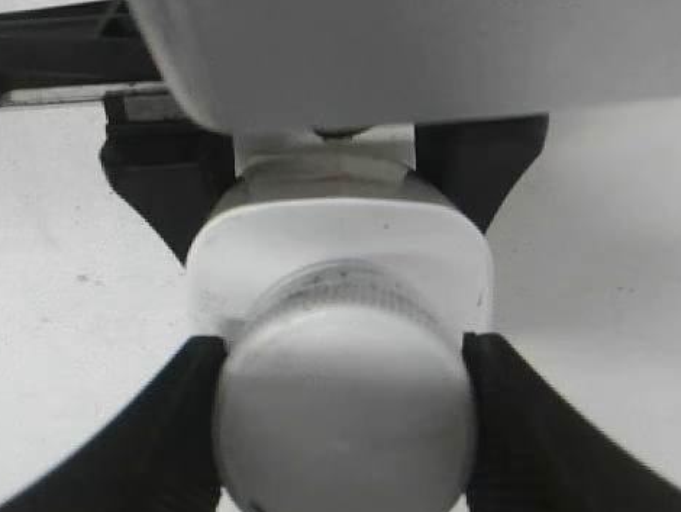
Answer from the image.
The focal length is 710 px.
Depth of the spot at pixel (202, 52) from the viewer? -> 2.7 inches
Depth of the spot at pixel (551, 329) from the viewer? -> 9.0 inches
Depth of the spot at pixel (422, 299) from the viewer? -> 4.7 inches
